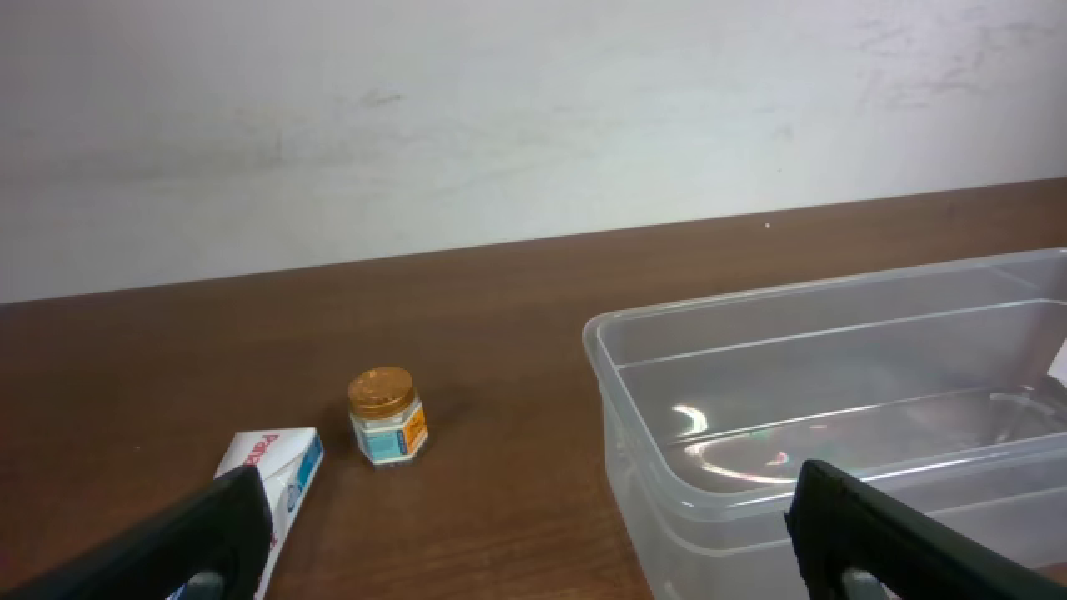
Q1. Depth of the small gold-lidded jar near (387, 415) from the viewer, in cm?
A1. 31.8 centimeters.

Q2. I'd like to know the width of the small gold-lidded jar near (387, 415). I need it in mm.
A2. 43 millimeters.

